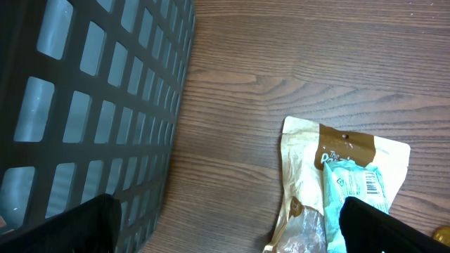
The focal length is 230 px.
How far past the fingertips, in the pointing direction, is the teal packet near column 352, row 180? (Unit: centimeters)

12.5

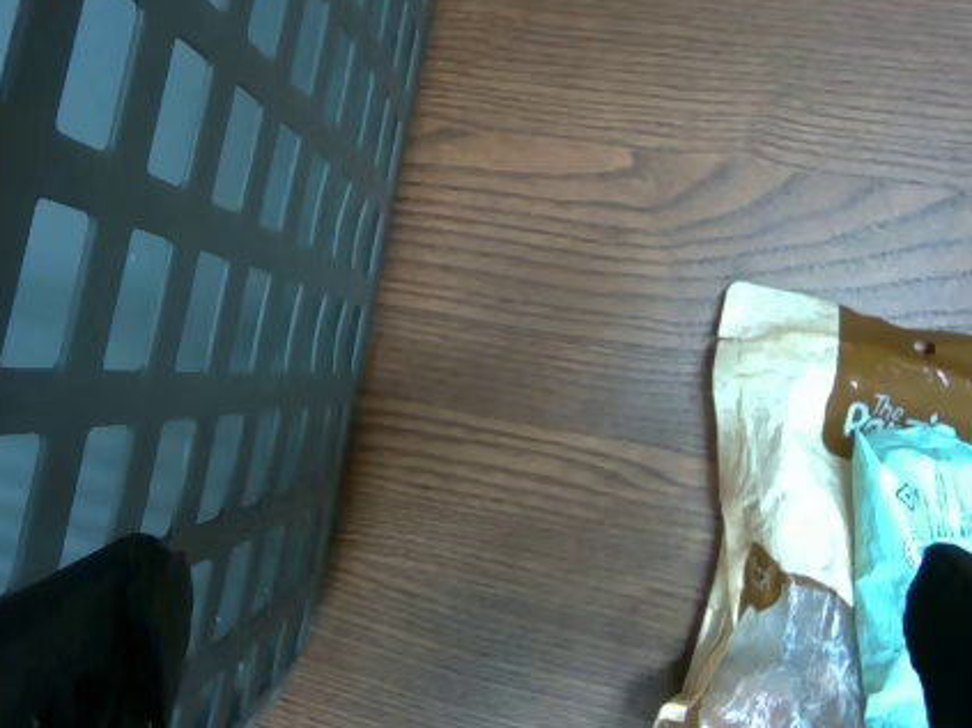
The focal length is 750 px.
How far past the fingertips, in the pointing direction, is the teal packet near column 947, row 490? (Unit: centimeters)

12.6

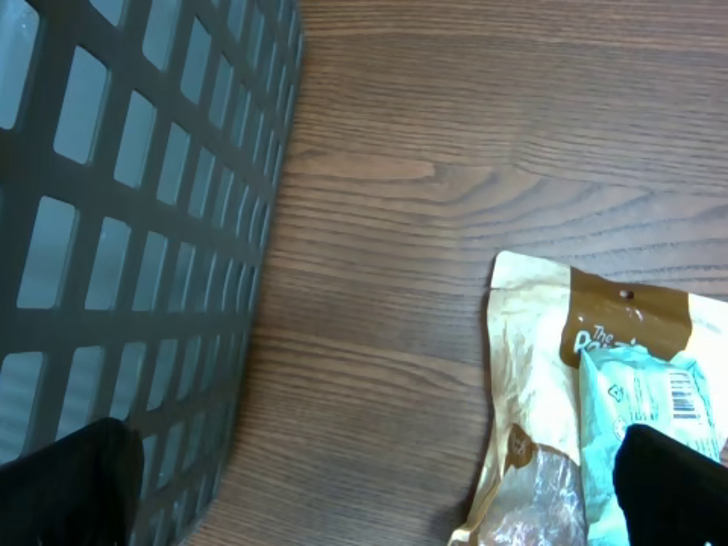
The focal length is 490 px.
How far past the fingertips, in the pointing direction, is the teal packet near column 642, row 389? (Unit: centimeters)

12.5

